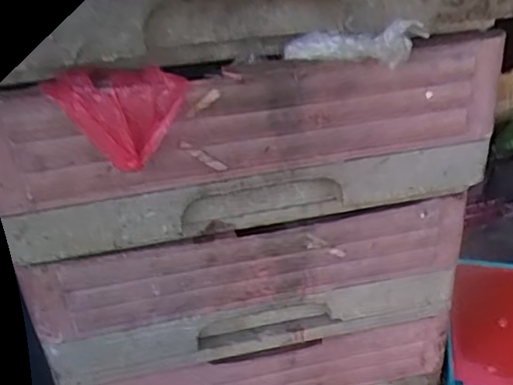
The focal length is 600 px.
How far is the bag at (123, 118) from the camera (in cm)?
60.0
